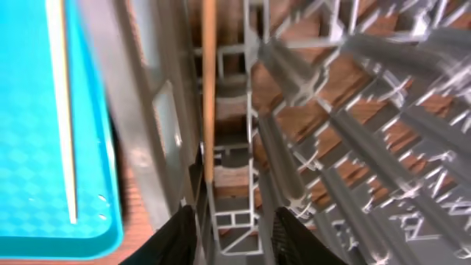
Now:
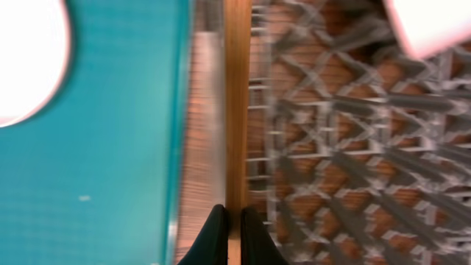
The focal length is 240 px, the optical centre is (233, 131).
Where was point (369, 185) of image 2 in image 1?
[390, 90]
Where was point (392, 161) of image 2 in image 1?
[434, 52]
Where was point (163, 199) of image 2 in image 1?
[89, 116]
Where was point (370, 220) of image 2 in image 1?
[381, 138]
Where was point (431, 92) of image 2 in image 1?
out of view
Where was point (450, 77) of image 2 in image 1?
out of view
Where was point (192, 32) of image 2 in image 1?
out of view
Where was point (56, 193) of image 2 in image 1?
out of view
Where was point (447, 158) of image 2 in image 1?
out of view
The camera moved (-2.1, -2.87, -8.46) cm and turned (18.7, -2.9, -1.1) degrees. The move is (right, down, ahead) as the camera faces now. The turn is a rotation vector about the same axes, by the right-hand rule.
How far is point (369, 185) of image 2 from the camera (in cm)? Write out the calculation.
In image 1: (390, 90)
Lens distortion: small
Without the rotation = (390, 90) rotated by (-18.7, 2.9, 1.1) degrees = (408, 172)
Disparity in x = 408 - 369 = 39 px
Pixels from centre = 408 - 233 = 175 px
Depth = (focal length · move right - pixels from centre · move ahead) / disparity = (240 · (-2.1) - 175 · (-8.46)) / 39 = (-504 - (-1480.5)) / 39 = 976.5 / 39 = 25.0 cm
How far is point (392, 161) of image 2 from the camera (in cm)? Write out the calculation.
In image 1: (434, 52)
Lens distortion: small
Without the rotation = (434, 52) rotated by (-18.7, 2.9, 1.1) degrees = (446, 135)
Disparity in x = 446 - 392 = 54 px
Pixels from centre = 446 - 233 = 213 px
Depth = (focal length · move right - pixels from centre · move ahead) / disparity = (240 · (-2.1) - 213 · (-8.46)) / 54 = (-504 - (-1801.98)) / 54 = 1297.98 / 54 = 24.0 cm
